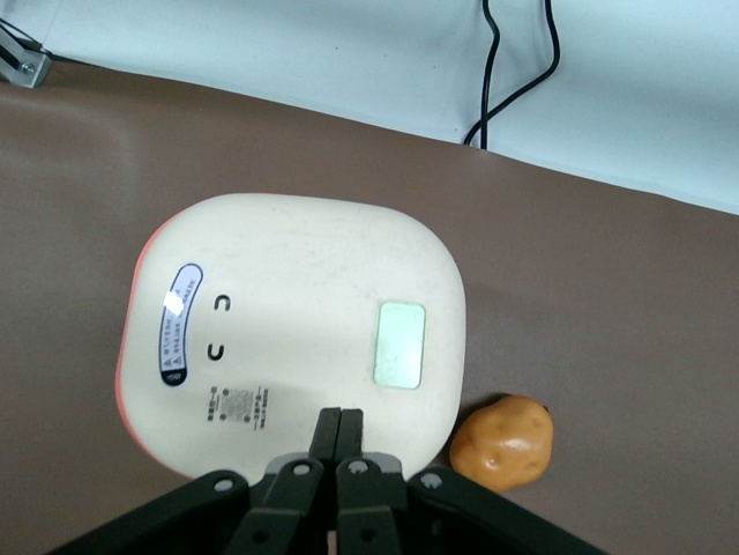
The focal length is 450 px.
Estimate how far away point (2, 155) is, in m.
0.408
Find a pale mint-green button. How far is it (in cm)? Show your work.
Pixel: (401, 323)
Endpoints: (396, 386), (402, 303)
Apparent size = sqrt((402 - 396)^2 + (386 - 303)^2) = 83 px
Actual size: about 4.5 cm
Depth = focal length * actual size / apparent size = 450 * 4.5 / 83 = 24.4 cm
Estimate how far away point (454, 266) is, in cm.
26.3
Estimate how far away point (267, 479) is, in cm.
11.0
